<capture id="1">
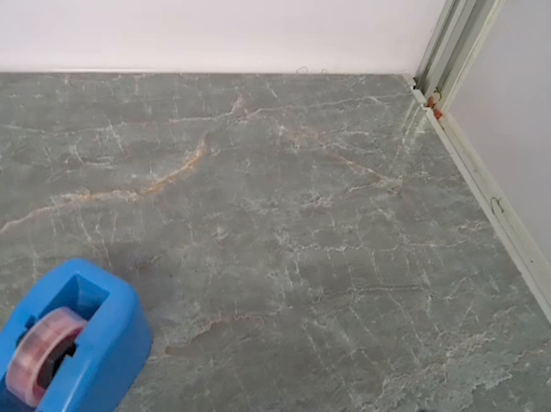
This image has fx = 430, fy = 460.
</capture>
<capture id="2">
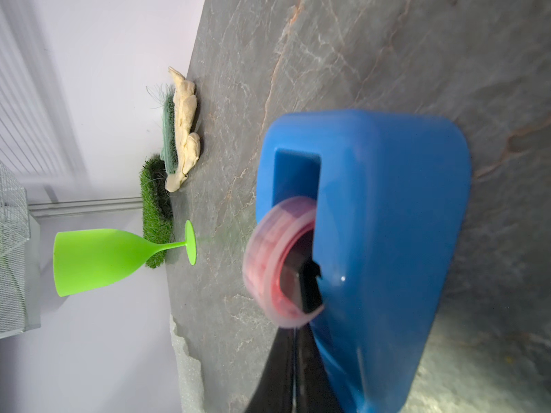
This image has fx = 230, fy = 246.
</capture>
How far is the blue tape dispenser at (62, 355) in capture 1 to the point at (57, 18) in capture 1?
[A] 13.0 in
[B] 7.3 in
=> [A]
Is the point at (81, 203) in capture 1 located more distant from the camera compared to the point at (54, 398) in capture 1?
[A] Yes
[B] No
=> [A]
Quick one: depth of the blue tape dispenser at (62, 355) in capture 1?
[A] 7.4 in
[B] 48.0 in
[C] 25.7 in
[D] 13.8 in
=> [A]
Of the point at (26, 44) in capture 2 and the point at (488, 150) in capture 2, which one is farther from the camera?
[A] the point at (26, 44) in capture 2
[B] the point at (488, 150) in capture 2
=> [A]
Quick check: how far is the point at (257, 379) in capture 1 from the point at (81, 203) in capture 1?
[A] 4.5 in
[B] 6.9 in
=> [B]
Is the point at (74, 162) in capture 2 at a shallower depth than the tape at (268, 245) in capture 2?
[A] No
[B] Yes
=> [A]
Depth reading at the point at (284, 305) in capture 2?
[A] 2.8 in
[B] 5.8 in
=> [A]
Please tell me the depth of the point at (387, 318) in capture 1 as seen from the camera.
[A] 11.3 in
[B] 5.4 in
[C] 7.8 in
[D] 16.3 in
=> [A]
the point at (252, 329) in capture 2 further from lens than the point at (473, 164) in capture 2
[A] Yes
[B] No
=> [A]
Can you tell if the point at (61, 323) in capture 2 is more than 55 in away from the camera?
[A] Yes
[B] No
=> [B]
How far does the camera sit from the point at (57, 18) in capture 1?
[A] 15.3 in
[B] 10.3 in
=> [A]
